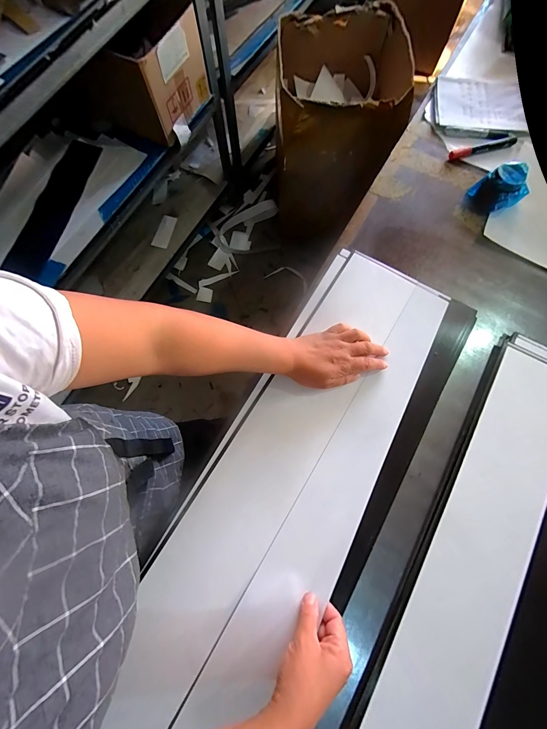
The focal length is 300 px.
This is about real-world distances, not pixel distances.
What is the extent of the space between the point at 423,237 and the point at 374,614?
59.1 cm

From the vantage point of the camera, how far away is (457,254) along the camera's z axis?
522mm

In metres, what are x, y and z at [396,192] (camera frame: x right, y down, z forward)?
(0.230, -0.322, 0.554)

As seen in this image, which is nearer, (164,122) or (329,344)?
(329,344)

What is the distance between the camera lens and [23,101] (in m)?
0.564

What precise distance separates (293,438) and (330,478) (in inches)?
3.01

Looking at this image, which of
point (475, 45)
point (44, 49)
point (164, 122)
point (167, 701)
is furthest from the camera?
point (164, 122)

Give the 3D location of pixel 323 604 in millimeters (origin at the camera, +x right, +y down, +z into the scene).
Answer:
(61, 297, 367)

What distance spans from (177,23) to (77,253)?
64.9 centimetres

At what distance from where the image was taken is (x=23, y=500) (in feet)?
0.602

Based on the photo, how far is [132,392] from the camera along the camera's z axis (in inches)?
50.94

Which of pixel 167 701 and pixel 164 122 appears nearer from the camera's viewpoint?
pixel 167 701

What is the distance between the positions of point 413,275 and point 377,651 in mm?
546

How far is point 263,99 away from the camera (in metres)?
1.423

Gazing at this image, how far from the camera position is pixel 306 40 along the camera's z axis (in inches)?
43.05

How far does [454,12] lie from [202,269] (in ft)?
5.642

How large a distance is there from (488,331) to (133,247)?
1.333m

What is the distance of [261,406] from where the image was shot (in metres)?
0.455

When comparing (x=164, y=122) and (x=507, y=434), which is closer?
(x=507, y=434)

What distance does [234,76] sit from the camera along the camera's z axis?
1.047 metres

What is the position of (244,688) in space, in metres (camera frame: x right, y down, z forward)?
(-0.036, 0.398, 0.364)

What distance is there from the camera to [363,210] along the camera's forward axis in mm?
541

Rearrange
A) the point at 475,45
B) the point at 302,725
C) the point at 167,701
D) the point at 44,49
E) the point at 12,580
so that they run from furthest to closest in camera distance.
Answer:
the point at 475,45
the point at 44,49
the point at 167,701
the point at 302,725
the point at 12,580
